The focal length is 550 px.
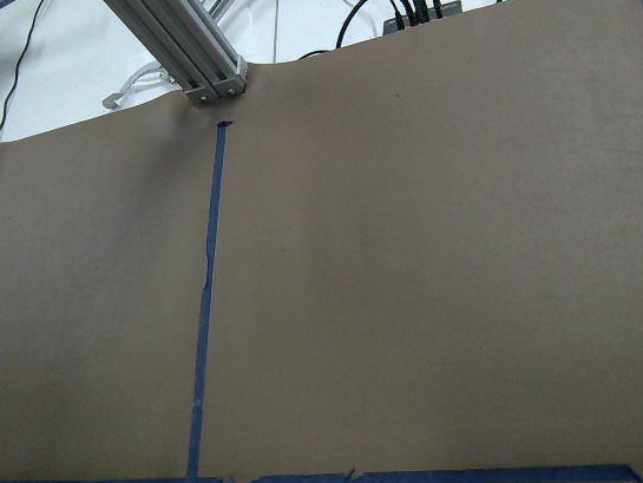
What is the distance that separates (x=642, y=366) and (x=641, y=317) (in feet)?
0.107

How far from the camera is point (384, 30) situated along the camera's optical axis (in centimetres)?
65.2

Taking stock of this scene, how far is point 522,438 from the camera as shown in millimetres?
350

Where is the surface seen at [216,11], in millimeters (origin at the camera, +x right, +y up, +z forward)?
(-148, 326, 775)

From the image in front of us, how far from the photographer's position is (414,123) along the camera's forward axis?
0.480 metres

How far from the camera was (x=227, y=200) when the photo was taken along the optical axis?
0.525m

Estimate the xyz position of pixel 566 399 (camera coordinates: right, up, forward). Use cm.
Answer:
(15.9, -10.2, 35.0)

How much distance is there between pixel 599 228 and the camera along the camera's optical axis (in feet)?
1.263

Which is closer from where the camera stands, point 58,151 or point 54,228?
point 54,228

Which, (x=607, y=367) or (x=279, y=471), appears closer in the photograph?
(x=607, y=367)

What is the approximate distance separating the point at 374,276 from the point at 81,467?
296 millimetres

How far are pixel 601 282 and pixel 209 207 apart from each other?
1.133ft

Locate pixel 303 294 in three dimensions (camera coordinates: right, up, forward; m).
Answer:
(-0.015, -0.044, 0.452)

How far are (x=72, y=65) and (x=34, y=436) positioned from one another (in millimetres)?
635

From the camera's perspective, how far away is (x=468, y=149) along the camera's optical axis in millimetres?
450

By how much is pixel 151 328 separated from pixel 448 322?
0.266 meters

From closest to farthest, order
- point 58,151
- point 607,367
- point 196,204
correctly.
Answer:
point 607,367, point 196,204, point 58,151

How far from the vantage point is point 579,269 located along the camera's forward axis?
0.379 m

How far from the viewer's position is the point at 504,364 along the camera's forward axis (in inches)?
14.67

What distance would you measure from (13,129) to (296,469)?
76.9 cm

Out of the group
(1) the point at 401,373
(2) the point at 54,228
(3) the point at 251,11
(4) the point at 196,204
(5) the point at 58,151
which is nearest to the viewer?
(1) the point at 401,373

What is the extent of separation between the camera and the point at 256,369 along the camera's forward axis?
17.39 inches

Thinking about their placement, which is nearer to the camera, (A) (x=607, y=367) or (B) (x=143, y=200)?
(A) (x=607, y=367)
